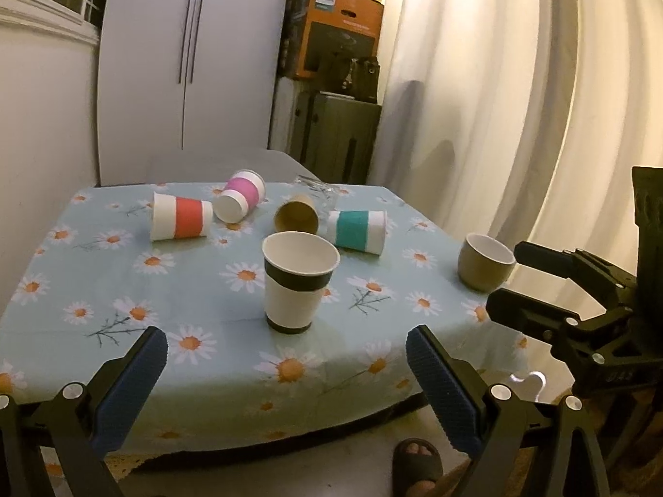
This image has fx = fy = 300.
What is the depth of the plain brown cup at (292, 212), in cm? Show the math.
Real span ≈ 6.4 cm
Endpoints: (275, 212), (317, 214)
Apparent span = √((317 - 275)² + (214 - 212)²) = 42 px
Distance = focal length × real span / apparent span = 300 × 6.4 / 42 = 45.7 cm
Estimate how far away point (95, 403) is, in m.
0.061
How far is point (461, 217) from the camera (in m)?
0.999
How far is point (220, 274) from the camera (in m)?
0.380
